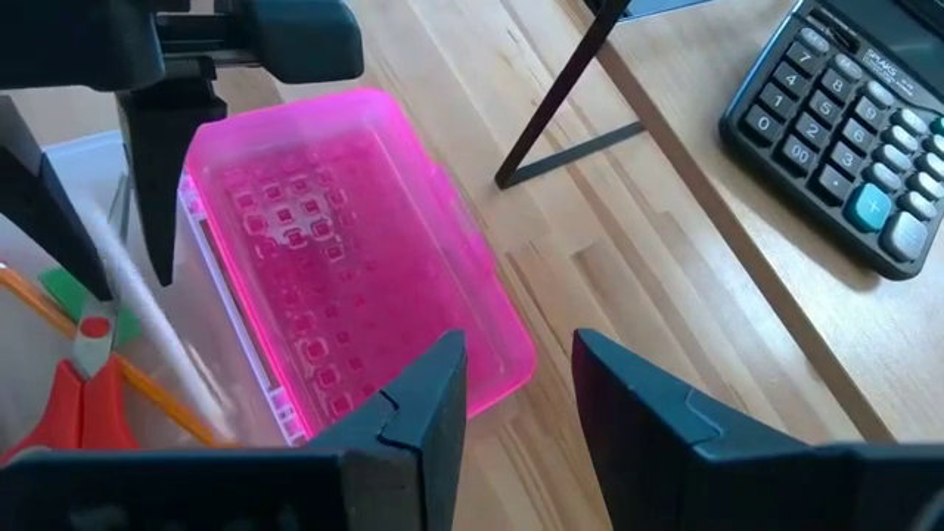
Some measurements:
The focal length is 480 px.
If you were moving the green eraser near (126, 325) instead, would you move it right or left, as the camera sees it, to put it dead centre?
right
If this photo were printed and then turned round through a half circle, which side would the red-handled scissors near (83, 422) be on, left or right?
right
